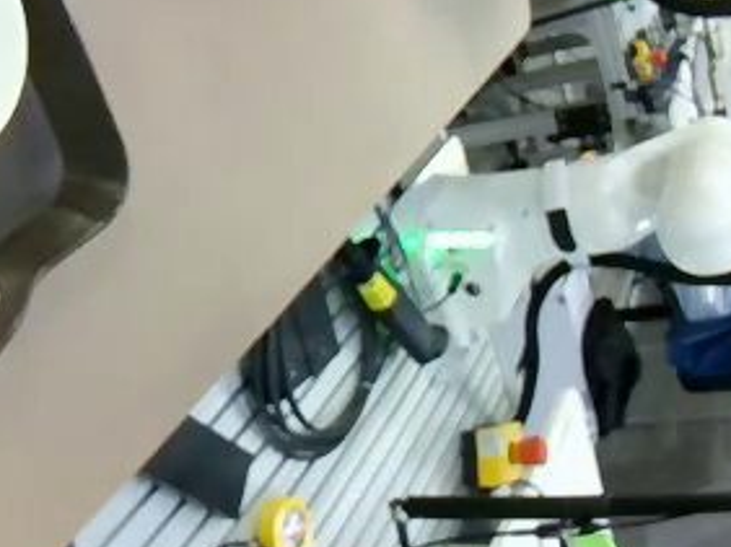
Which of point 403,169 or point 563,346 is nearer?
point 403,169

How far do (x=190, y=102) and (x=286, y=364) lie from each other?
0.361 metres

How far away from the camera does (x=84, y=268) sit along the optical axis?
45.5 cm

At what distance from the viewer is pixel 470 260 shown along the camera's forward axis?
112.7cm

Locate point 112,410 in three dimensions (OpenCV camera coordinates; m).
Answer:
(-0.127, 0.071, 0.464)

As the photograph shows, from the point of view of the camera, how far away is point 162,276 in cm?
50.8

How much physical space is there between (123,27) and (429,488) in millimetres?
768

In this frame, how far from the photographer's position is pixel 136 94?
0.500 metres

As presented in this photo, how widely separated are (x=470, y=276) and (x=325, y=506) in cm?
36.3

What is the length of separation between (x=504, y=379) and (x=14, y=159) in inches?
40.73

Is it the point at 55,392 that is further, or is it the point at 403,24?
the point at 403,24

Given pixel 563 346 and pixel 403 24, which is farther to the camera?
pixel 563 346

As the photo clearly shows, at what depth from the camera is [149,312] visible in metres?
0.494

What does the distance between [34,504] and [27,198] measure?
145mm

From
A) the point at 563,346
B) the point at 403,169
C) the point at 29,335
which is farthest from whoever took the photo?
the point at 563,346

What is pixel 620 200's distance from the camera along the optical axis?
1.035m

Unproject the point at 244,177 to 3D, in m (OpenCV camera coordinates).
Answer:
(-0.075, -0.060, 0.585)

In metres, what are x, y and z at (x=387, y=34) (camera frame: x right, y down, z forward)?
(0.021, -0.206, 0.799)

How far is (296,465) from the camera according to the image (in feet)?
2.878

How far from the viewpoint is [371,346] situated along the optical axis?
1.015m

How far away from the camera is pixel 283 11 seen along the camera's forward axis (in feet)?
2.119

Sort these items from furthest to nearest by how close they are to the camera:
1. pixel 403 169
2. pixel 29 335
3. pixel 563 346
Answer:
pixel 563 346 > pixel 403 169 > pixel 29 335

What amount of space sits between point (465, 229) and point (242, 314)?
57.9 cm
